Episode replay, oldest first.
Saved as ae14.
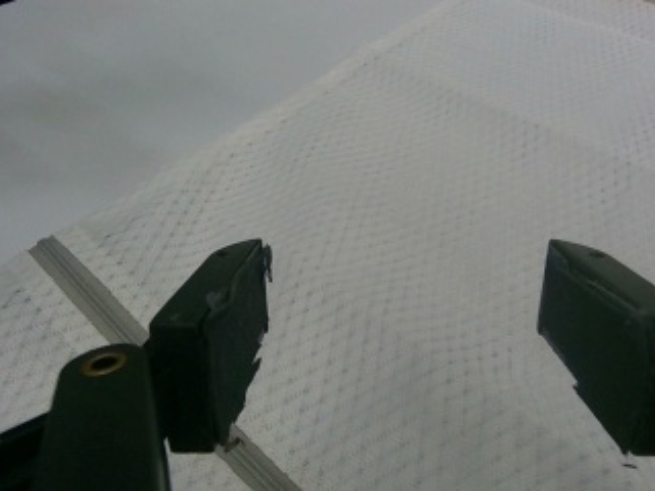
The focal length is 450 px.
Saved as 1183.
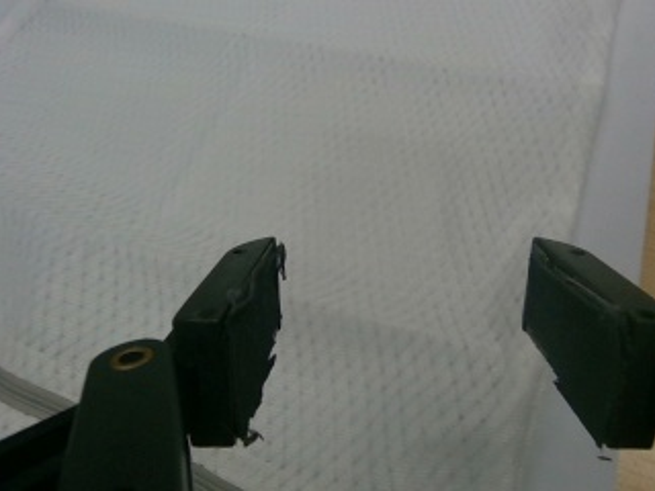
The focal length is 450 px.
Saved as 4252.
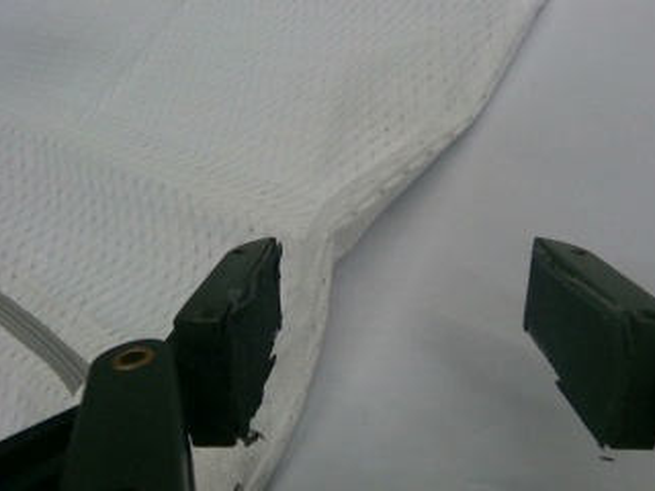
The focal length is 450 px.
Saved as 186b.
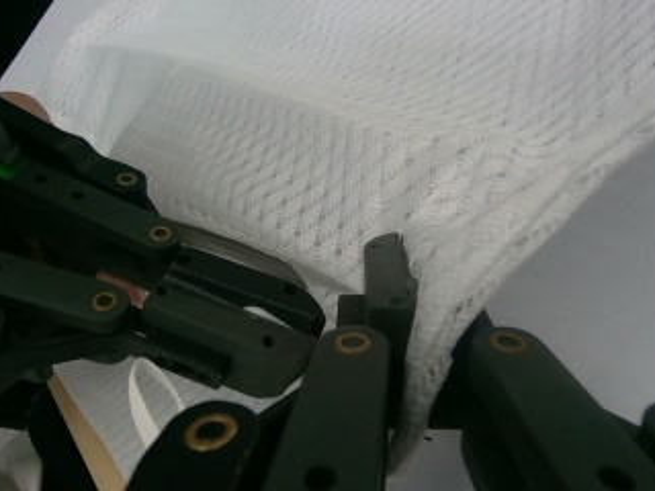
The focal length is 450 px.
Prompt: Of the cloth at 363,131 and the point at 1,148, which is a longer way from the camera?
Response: the cloth at 363,131

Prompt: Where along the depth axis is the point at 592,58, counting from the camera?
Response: approx. 110 millimeters

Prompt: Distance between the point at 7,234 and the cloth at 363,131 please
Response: approx. 105 millimeters

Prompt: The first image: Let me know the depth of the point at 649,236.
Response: approx. 202 millimeters

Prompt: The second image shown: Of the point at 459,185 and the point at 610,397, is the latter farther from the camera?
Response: no

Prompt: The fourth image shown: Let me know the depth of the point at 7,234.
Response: approx. 124 millimeters

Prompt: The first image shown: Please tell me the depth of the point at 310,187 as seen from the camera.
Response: approx. 237 millimeters

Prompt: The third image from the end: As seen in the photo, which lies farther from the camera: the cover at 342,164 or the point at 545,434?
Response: the cover at 342,164

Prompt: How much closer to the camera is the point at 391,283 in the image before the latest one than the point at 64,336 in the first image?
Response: 43 millimeters

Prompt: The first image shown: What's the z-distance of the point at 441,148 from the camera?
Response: approx. 249 millimeters

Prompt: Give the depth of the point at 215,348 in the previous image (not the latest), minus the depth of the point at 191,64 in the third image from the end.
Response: -209 millimeters

